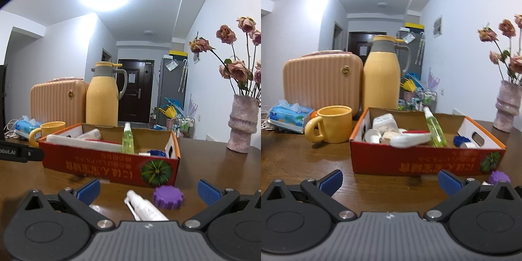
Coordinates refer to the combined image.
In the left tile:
<question>In this image, which is closer: the white tube located at (x=147, y=208) or the cardboard box located at (x=108, y=161)?</question>
<answer>white tube</answer>
<question>Tell me if the purple cap located at (x=168, y=197) would slide into a 3.1 cm opening without touching the sides. Yes or no?</question>
<answer>no</answer>
<question>What's the distance between the purple cap located at (x=168, y=197) and the white tube located at (x=147, y=208)? (Unit: cm) Just the number.</question>
<answer>5.1</answer>
